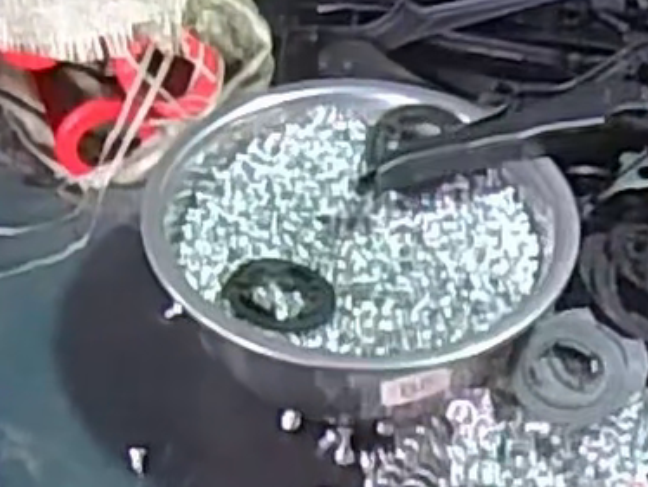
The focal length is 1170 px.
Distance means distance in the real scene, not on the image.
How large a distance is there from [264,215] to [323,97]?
80 mm

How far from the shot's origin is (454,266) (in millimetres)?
529

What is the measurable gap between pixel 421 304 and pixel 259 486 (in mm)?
105

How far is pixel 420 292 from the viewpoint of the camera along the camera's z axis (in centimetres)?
52.3

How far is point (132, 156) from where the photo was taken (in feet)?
1.999

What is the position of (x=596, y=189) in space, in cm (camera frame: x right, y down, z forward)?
(13.4, -2.7, 58.5)

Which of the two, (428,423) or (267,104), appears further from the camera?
(267,104)

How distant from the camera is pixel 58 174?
2.049 feet

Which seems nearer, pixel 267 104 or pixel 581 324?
pixel 581 324

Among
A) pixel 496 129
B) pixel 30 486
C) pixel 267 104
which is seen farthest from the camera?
pixel 267 104

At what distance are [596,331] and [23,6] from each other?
0.324 m

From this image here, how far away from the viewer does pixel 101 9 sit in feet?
1.853

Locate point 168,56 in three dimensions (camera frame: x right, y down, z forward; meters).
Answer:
(-0.076, -0.092, 0.569)

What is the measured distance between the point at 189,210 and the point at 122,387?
0.286 ft

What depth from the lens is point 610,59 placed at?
0.571 meters

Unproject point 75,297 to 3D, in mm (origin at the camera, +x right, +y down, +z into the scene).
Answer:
(-121, 26, 562)

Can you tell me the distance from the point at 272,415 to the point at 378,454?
51mm

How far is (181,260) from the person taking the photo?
1.714 feet

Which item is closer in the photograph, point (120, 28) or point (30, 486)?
point (30, 486)

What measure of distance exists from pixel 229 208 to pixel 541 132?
147 millimetres

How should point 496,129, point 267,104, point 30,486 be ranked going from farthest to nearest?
point 267,104 → point 496,129 → point 30,486

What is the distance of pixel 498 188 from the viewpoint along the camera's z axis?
555mm

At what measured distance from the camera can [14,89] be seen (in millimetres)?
659
